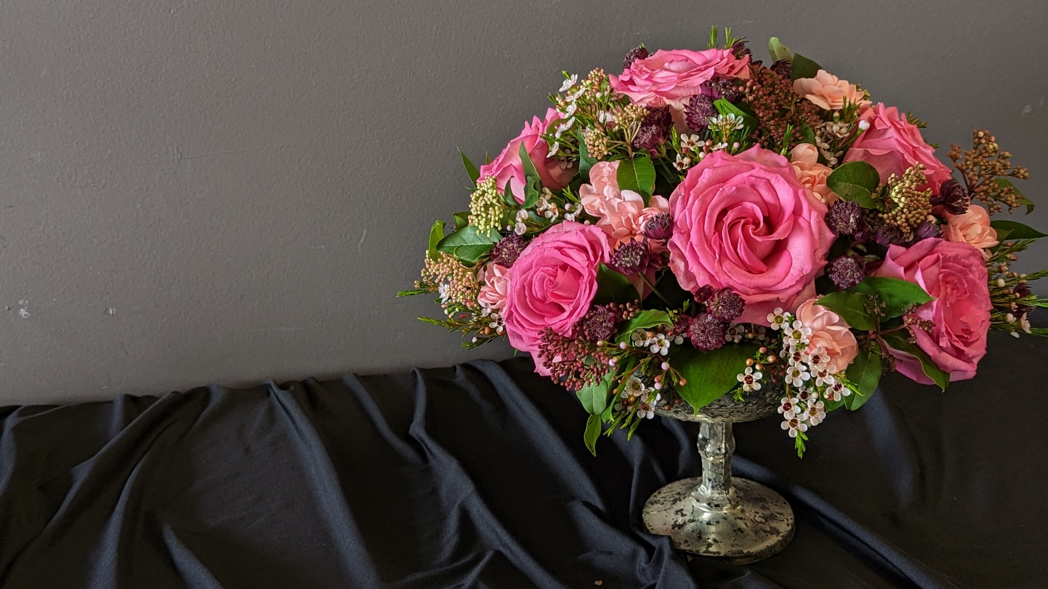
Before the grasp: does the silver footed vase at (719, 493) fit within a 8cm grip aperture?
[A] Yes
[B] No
B
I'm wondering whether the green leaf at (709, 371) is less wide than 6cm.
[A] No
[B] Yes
B
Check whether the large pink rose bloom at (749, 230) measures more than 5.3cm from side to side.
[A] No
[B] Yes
B
